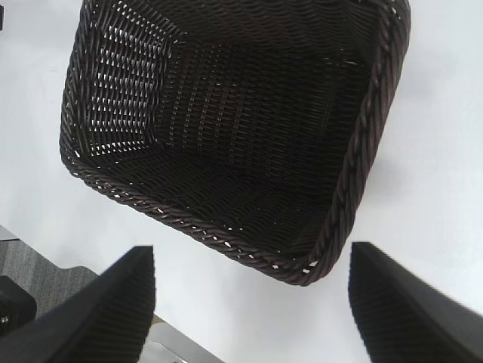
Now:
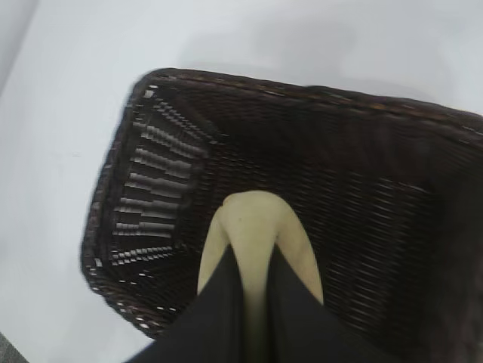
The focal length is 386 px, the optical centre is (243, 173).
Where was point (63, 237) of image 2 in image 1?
[29, 130]
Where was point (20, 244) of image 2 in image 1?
out of view
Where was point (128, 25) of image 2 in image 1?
out of view
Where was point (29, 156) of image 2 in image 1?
out of view
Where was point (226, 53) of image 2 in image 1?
out of view
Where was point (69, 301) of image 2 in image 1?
[44, 180]
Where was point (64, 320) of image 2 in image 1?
[44, 195]
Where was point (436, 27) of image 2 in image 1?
out of view
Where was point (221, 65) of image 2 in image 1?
out of view
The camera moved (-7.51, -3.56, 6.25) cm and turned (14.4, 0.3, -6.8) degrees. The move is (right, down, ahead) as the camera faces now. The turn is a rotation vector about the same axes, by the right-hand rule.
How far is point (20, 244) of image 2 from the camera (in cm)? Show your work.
In image 1: out of view, so can't triangulate
Estimated depth ≈ 48.4 cm
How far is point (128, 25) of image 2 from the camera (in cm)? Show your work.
In image 1: out of view, so can't triangulate
Estimated depth ≈ 55.7 cm
